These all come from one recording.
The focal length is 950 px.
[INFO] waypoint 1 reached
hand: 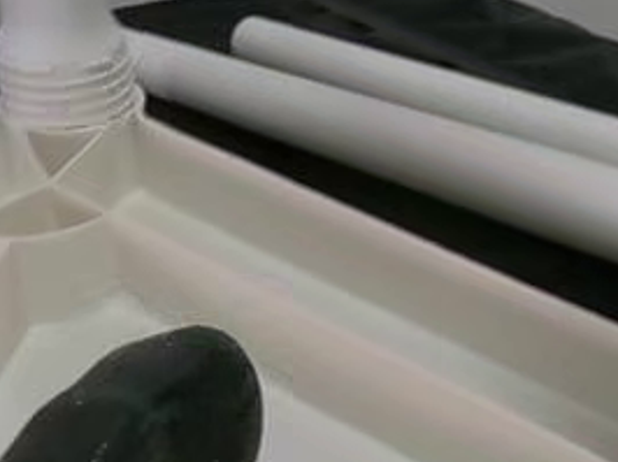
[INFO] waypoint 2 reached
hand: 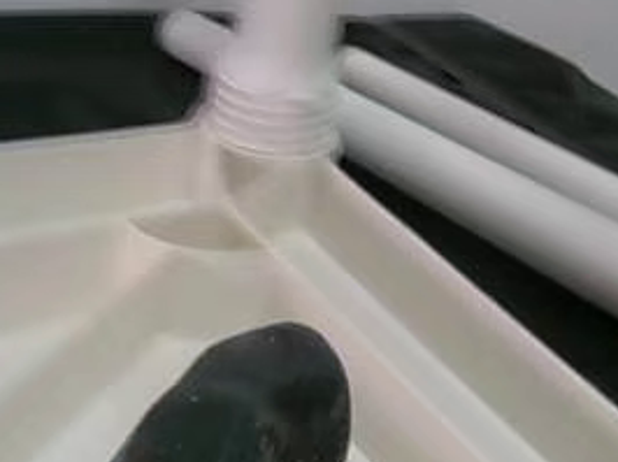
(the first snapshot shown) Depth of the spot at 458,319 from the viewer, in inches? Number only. 11.6
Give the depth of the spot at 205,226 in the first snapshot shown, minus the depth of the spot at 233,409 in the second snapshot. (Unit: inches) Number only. 10.5
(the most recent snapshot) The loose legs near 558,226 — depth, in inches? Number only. 14.6
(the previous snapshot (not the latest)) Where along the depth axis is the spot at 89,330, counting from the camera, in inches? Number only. 12.1
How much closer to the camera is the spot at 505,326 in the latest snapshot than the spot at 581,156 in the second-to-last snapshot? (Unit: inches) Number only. 3.2
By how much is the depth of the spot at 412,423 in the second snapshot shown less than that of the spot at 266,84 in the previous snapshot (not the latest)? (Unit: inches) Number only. 5.2
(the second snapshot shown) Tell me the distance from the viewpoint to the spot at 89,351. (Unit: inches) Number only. 11.5
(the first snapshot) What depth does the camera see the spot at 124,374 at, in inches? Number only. 3.3
